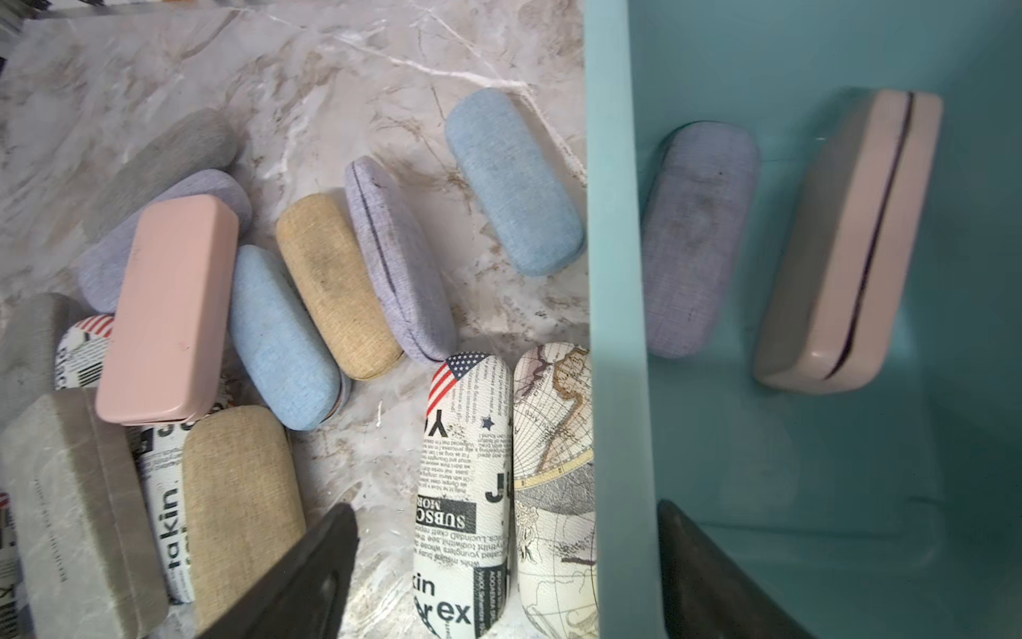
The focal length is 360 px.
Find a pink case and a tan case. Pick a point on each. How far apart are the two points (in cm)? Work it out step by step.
Pink case: pixel (161, 369), depth: about 24.7 cm
Tan case: pixel (828, 322), depth: about 17.7 cm
Difference in the image plane: about 39.8 cm
Depth difference = 24.7 - 17.7 = 7.0 cm
Total distance = sqrt(difference in the image plane^2 + depth difference^2) = sqrt(39.8^2 + 7.0^2) = 40.4 cm
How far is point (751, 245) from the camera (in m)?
0.25
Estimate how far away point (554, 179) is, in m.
0.26
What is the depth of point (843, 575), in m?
0.20
